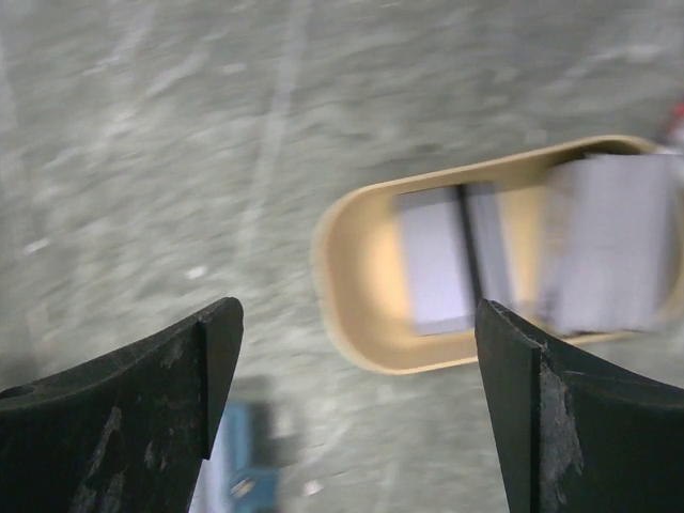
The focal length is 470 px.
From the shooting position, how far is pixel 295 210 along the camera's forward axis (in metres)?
0.293

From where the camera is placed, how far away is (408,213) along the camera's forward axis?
282 millimetres

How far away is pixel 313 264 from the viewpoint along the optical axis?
294 millimetres

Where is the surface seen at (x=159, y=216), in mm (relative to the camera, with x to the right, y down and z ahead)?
(-117, -26, 308)

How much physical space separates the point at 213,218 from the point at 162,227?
0.113 feet

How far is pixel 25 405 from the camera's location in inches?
2.71

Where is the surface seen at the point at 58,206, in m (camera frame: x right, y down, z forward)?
(-0.187, -0.033, 0.319)

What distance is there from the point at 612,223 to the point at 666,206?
0.025 m

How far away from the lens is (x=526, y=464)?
98 mm

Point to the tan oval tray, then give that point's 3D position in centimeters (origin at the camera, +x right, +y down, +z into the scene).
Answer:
[332, 267], at (-0.5, 0.7, 27.5)

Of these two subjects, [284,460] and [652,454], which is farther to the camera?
[284,460]

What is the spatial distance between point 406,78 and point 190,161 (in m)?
0.145

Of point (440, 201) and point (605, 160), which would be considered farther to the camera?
point (440, 201)

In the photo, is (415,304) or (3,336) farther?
(3,336)

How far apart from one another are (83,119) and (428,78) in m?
0.223

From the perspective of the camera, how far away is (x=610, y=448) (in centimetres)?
6.3

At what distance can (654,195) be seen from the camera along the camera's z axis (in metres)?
0.207

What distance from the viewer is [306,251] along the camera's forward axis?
294 mm
